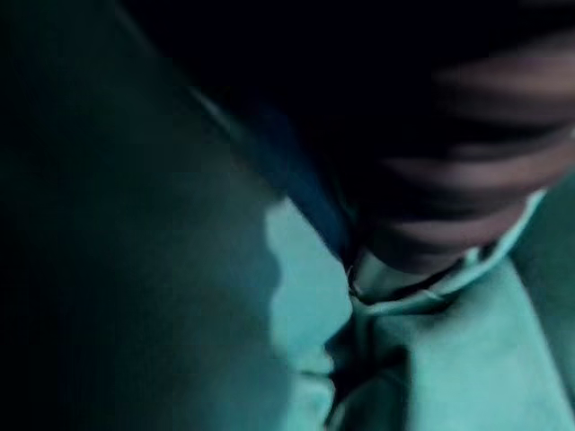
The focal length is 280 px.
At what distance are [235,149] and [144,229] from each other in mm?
30

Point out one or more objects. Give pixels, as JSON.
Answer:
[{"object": "teal cloth", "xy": [431, 359]}]

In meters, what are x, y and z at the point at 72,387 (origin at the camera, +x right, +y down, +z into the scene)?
(-0.037, 0.026, 0.046)

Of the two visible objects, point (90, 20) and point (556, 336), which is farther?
point (556, 336)

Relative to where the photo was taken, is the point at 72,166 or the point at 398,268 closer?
the point at 72,166

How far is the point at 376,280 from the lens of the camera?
0.089 metres

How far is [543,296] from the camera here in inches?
3.33

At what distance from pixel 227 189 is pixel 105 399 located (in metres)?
0.048

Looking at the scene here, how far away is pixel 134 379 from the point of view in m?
0.053

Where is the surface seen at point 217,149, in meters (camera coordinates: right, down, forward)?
(-0.019, -0.020, 0.071)

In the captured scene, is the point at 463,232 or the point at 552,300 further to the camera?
the point at 552,300

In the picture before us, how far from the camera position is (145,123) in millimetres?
63

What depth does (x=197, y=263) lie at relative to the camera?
0.061 metres

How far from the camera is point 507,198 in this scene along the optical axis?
59mm

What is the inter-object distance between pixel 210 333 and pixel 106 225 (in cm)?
3.1

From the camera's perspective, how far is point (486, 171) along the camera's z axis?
0.053 metres

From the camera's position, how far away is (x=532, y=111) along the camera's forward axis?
0.042 meters
